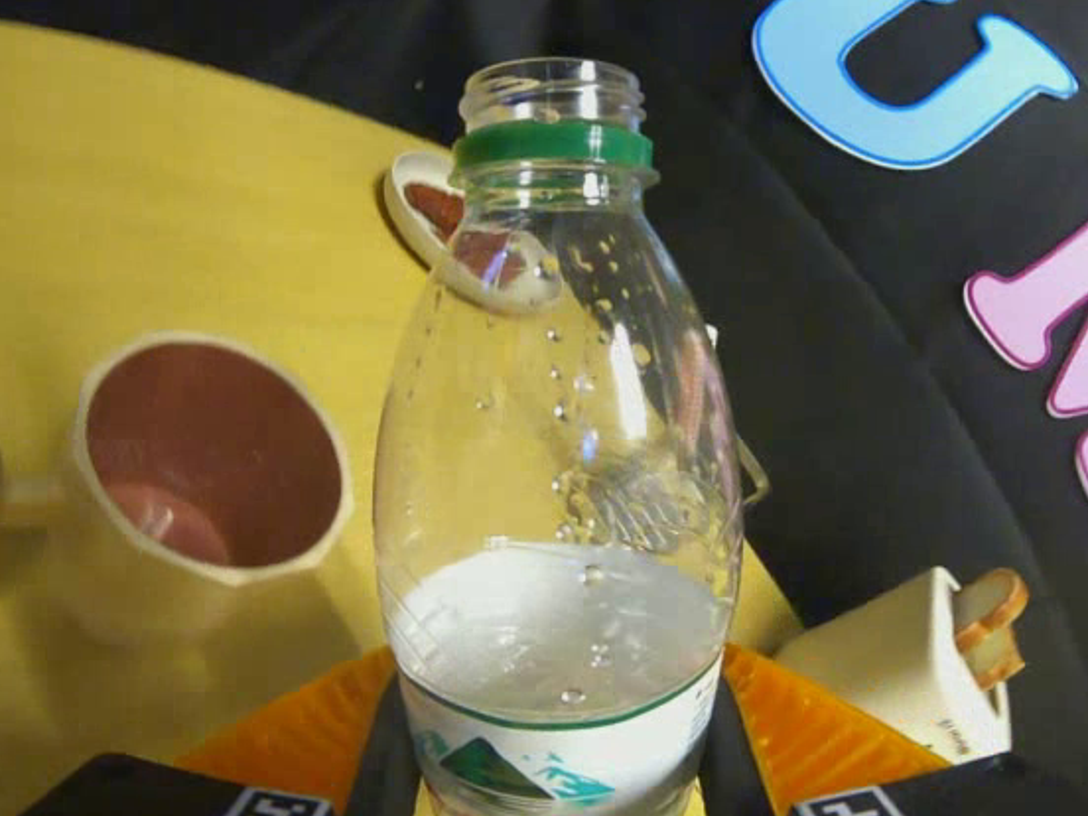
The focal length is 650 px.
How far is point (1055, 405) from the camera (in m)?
0.474
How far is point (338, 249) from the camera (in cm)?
48.6
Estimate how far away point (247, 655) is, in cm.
22.0
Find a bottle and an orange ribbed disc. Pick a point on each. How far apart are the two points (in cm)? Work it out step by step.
Bottle: pixel (556, 517), depth ≈ 8.9 cm
Orange ribbed disc: pixel (306, 726), depth ≈ 9.7 cm
Gap across the image ≈ 7.0 cm
Depth gap = 9.7 - 8.9 = 0.8 cm
Total distance = √(gap across the image² + depth gap²) = √(7.0² + 0.8²) = 7.0 cm
